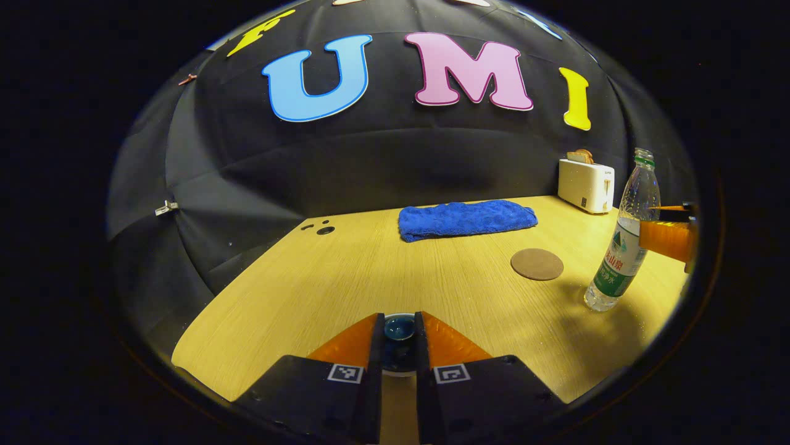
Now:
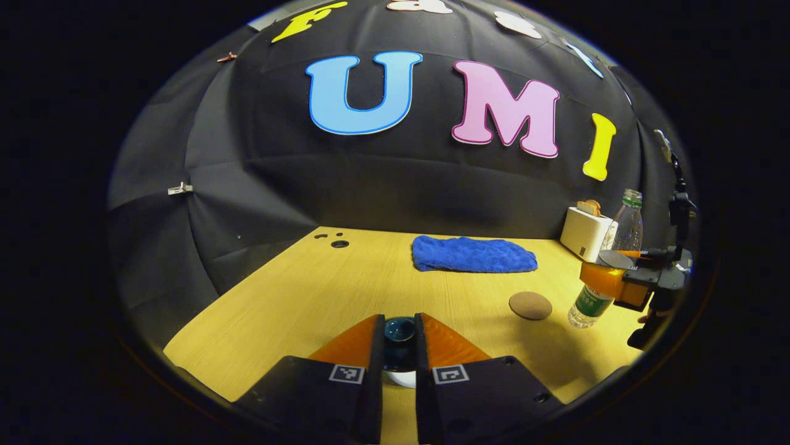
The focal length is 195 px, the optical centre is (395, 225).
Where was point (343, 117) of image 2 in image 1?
[304, 105]
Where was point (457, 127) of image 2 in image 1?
[420, 92]
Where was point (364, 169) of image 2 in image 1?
[335, 150]
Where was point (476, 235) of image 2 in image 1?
[467, 199]
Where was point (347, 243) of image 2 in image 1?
[332, 229]
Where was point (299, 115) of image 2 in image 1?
[263, 114]
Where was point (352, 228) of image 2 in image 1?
[338, 214]
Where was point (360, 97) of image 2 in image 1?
[317, 84]
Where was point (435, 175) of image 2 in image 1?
[408, 144]
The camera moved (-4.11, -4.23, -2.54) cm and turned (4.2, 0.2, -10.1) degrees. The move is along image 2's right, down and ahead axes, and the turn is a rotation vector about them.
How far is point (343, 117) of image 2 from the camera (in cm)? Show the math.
In image 1: (304, 105)
Lens distortion: too large to triangulate
Estimated depth ~ 44.7 cm
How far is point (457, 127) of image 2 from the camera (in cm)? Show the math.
In image 1: (420, 92)
Lens distortion: too large to triangulate
Estimated depth ~ 44.7 cm
